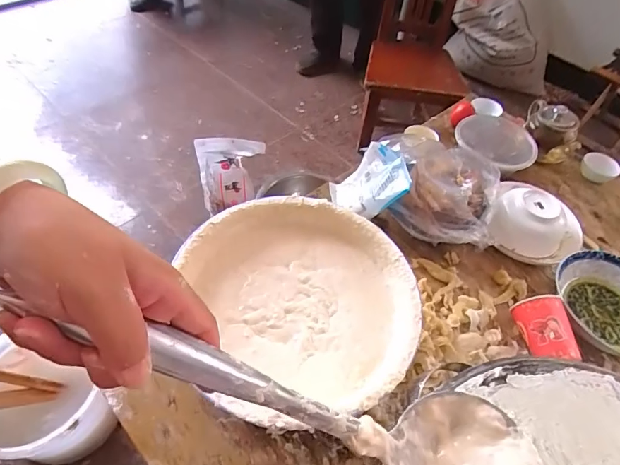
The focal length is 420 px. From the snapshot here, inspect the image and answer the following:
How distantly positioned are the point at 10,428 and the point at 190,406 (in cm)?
54.2

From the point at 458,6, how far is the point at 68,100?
1601mm

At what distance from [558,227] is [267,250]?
0.462 meters

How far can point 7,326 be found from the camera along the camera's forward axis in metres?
0.197

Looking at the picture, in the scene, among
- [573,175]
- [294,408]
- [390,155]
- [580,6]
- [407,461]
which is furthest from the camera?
[580,6]

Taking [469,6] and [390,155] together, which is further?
[469,6]

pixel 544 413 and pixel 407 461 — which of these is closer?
pixel 407 461

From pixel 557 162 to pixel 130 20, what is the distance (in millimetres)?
1864

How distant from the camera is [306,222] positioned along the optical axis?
0.609 metres

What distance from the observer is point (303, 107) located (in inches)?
66.65

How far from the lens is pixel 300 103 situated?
1.667 metres

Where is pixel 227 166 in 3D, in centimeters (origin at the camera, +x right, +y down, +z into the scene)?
(-23.2, -18.6, 119.8)

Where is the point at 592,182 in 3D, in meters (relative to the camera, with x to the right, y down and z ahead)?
(0.555, -0.098, 0.835)

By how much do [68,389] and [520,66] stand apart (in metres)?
1.962

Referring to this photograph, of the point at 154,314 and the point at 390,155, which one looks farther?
the point at 390,155

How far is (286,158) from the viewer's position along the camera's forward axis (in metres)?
1.551

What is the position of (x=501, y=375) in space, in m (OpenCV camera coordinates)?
(0.188, 0.141, 0.417)

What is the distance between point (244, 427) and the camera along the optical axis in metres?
0.506

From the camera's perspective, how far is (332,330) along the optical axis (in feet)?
1.711

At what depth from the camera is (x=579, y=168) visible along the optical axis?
0.845 m

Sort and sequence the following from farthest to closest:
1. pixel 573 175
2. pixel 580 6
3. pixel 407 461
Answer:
pixel 580 6, pixel 573 175, pixel 407 461

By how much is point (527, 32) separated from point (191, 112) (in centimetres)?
140.3

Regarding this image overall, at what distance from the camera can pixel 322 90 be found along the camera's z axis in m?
1.770
